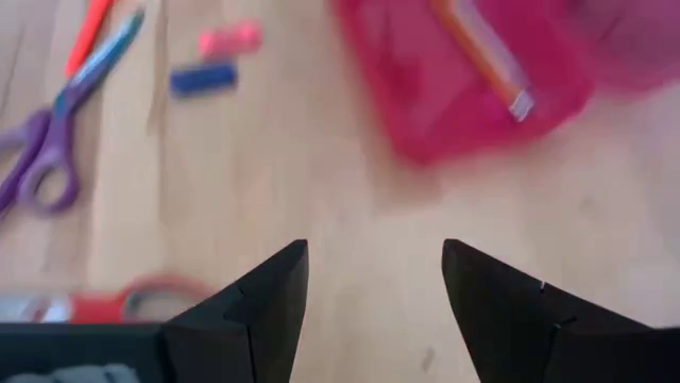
best vertical move in the frame to get closer to the orange pen seen at (83, 38): up
In the camera's frame, moving the purple-handled scissors seen at (44, 137) to where the orange pen seen at (83, 38) is takes 0.1 cm to the right, 8.6 cm up and 3.5 cm forward.
